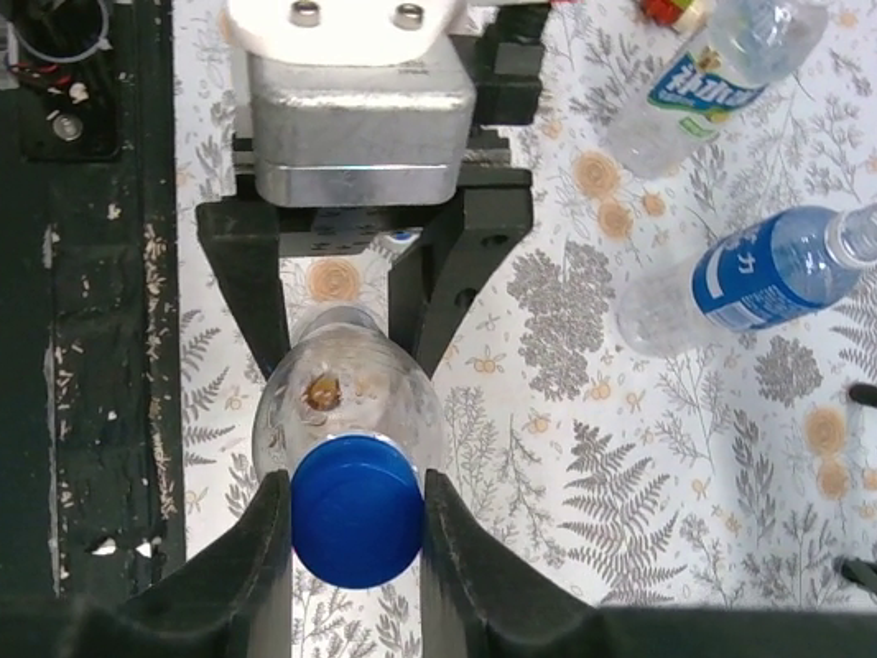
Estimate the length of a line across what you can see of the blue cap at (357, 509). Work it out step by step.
Physical size: about 3.2 cm
Endpoints: (357, 433), (357, 588)
Size in the image = 588 - 433 = 155 px
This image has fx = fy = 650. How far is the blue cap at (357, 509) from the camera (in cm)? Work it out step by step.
Depth = focal length * physical size / size in the image = 650 * 3.2 / 155 = 13.4 cm
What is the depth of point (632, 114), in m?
0.491
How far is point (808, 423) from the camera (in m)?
0.536
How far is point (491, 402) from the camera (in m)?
0.497
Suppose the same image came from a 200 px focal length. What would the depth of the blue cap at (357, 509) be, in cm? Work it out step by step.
Depth = focal length * physical size / size in the image = 200 * 3.2 / 155 = 4.1 cm
